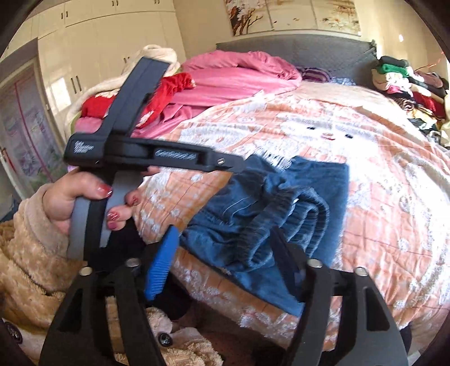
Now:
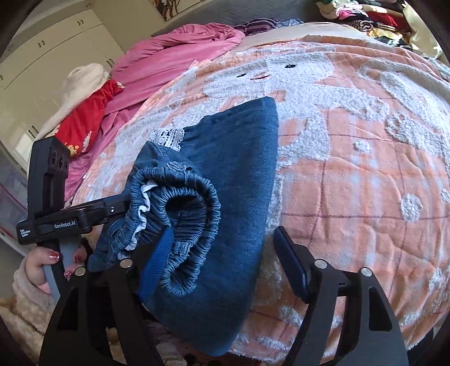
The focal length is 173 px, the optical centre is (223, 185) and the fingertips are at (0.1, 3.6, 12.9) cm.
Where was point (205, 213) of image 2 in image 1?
[315, 223]
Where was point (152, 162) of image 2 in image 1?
[279, 177]
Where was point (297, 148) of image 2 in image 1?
[354, 199]
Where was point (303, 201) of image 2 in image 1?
[355, 227]
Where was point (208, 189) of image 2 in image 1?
[326, 210]
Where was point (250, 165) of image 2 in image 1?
[336, 201]
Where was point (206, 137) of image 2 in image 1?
[305, 174]
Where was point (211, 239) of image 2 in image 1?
[321, 237]
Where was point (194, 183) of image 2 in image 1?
[320, 205]
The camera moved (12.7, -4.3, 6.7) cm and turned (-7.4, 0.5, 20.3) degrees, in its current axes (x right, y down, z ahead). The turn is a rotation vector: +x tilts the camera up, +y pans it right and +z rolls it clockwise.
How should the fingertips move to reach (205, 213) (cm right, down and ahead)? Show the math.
Match in image 1: (315, 223)
Lens distortion: too large to triangulate
Depth: about 12.3 cm
Right of the camera = (x - centre x) * depth / focal length = (205 - 223) * 12.3 / 173 = -1.3 cm
Down from the camera = (y - centre y) * depth / focal length = (213 - 185) * 12.3 / 173 = 2.0 cm
From the fingertips = (right, down, depth) - fingertips = (-1.3, 2.0, 12.3) - (0.1, 3.6, 12.9) = (-1.4, -1.6, -0.6) cm
If I closed now, would that point be between the fingertips? maybe
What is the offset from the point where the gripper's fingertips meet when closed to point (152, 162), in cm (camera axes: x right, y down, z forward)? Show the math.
Match in image 1: (279, 177)
Lens distortion: small
Without the rotation = (279, 177) rotated by (7.4, -0.5, -20.3) degrees = (268, 136)
Disparity in x = 268 - 152 = 116 px
Pixels from centre = 268 - 223 = 45 px
Depth = (focal length * move right - pixels from centre * move ahead) / disparity = (173 * 12.7 - 45 * 6.7) / 116 = (2197.1 - 301.5) / 116 = 1895.6 / 116 = 16.3 cm
Right of the camera: about -7.2 cm
Down from the camera: about -2.3 cm
From the fingertips = (right, down, depth) - fingertips = (-7.2, -2.3, 16.3) - (0.1, 3.6, 12.9) = (-7.3, -5.9, 3.4) cm
If I closed now, would that point be between the fingertips? no
